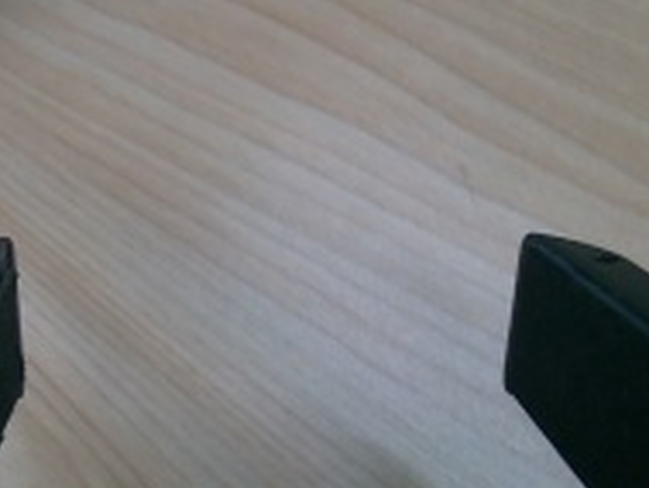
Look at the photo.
- depth to point column 108, row 386: 12.7 cm
- range to point column 509, row 431: 13.3 cm
- camera-to-point column 314, row 273 distance: 14.3 cm
- measured distance point column 63, row 434 to point column 108, row 455: 0.9 cm
- point column 358, row 77 depth from viewpoint: 17.0 cm
- point column 492, row 455 depth: 13.0 cm
- depth of point column 108, row 455: 12.2 cm
